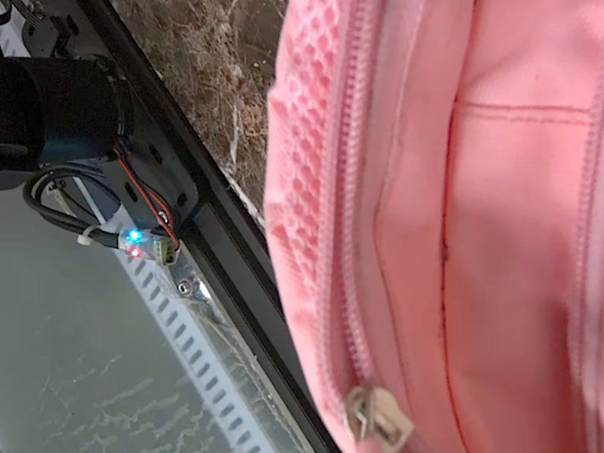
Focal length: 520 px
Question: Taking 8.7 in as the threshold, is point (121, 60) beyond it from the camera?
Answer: Yes.

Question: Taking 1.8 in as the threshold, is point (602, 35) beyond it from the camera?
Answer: Yes.

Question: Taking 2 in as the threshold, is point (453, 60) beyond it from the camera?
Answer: Yes.

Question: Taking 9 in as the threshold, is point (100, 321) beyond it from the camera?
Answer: Yes.

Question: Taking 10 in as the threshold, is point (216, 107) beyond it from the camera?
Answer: Yes.

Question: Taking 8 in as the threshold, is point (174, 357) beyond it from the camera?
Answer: Yes.

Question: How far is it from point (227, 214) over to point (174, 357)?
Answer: 4.9 in.

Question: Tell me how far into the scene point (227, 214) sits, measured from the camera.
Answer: 14.0 in.

